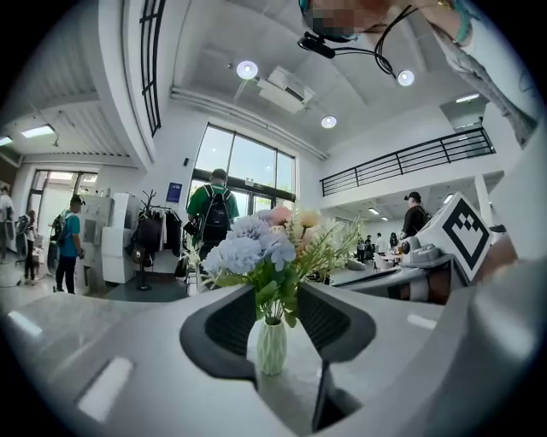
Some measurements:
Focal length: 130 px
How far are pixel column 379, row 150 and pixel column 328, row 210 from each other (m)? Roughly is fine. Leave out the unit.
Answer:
3.0
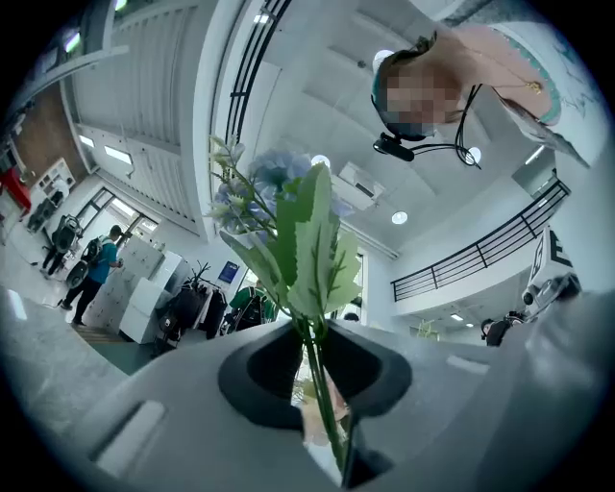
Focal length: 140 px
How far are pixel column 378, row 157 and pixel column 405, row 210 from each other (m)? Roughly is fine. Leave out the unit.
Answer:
2.3
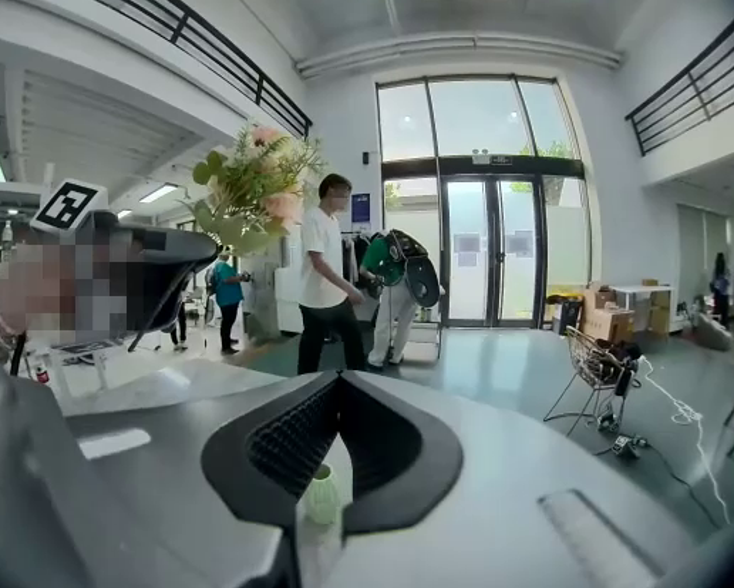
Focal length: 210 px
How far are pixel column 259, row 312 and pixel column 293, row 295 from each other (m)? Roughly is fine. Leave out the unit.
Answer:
0.8
